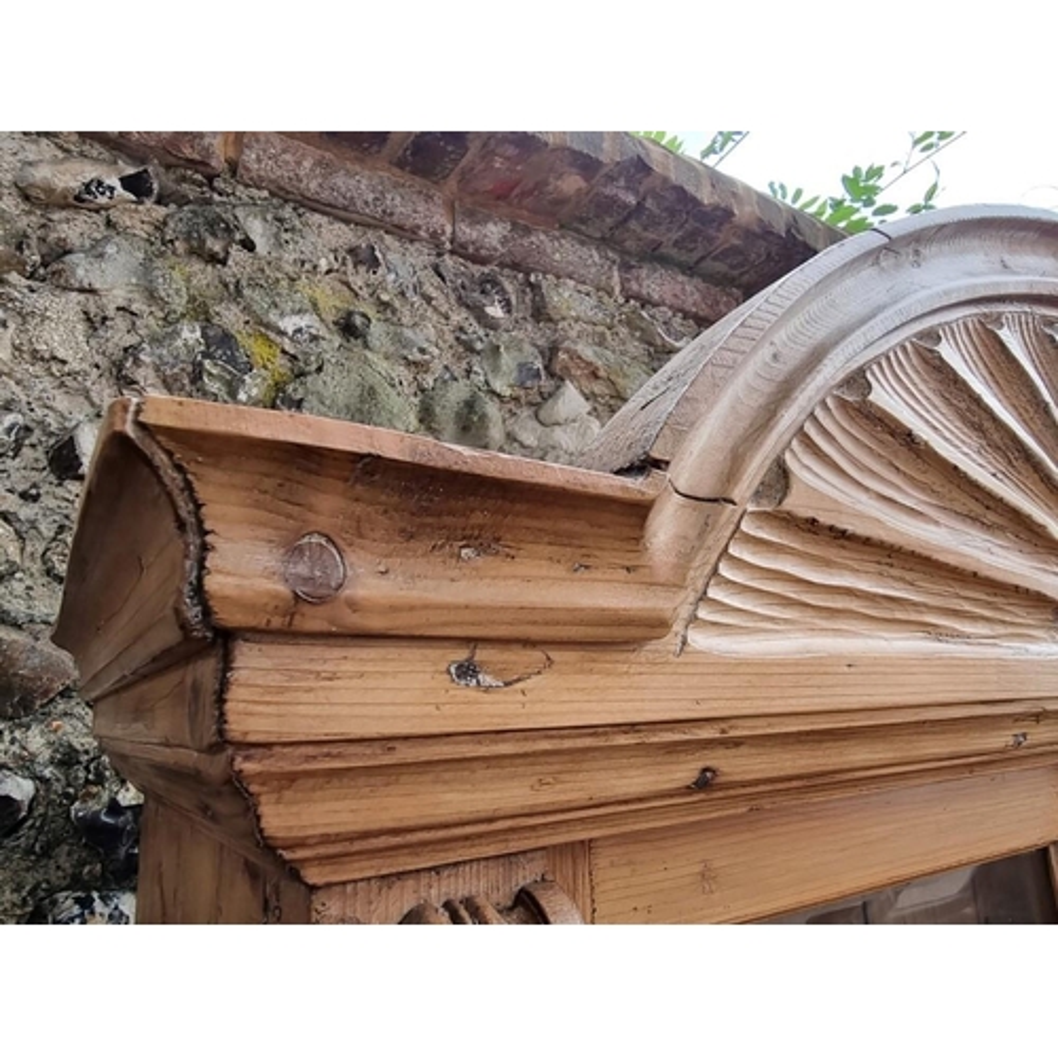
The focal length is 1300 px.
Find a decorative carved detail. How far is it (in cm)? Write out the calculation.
Location: (491, 915)
Endpoints: (400, 921), (574, 904)
Size in pixels = √((574 − 400)² + (921 − 904)²) = 175 px
Actual size ≈ 7.4 cm
Depth = focal length × actual size / size in pixels = 1300 × 7.4 / 175 = 55.0 cm
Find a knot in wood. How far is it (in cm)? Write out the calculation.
Location: (314, 568)
Endpoints: (309, 534), (318, 602)
Size in pixels = √((318 − 309)² + (602 − 534)²) = 69 px
Actual size ≈ 2.4 cm
Depth = focal length × actual size / size in pixels = 1300 × 2.4 / 69 = 45.2 cm
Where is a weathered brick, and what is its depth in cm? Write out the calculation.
Location: (343, 187)
Endpoints: (244, 153), (449, 225)
Size in pixels = √((449 − 244)² + (225 − 153)²) = 217 px
Actual size ≈ 18.7 cm
Depth = focal length × actual size / size in pixels = 1300 × 18.7 / 217 = 112.0 cm
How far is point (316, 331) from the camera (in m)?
1.086
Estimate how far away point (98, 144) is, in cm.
101.0
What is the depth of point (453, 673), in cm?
49.7
